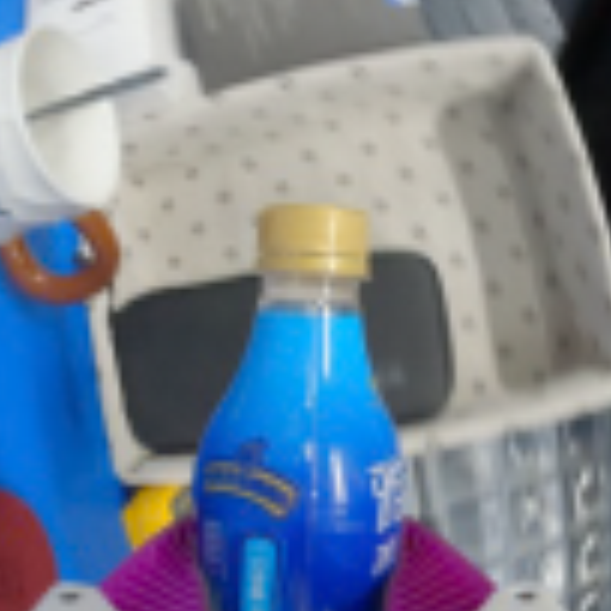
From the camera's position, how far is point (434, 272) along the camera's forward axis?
1.032ft

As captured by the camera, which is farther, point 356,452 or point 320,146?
point 320,146

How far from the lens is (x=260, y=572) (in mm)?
99

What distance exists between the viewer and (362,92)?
1.141 feet

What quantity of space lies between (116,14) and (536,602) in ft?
1.180

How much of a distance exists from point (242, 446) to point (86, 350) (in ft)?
0.846

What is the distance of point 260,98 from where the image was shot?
333 mm

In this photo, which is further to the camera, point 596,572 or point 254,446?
point 596,572

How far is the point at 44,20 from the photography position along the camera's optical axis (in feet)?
0.948

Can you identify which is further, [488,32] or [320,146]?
[488,32]

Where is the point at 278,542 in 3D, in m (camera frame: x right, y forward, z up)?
(-0.005, 0.098, -0.048)

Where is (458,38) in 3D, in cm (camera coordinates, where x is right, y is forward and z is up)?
(19.4, 57.7, 33.3)

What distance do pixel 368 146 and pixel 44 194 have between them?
0.283 m

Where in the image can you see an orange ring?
[62, 248]

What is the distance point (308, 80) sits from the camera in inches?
12.88

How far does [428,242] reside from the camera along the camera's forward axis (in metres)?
0.387

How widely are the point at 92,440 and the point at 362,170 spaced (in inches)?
10.92

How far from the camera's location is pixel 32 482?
0.793ft

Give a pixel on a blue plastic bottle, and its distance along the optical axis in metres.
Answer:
[296,524], 0.098 metres

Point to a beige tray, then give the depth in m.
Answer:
[404,212], 0.391 m
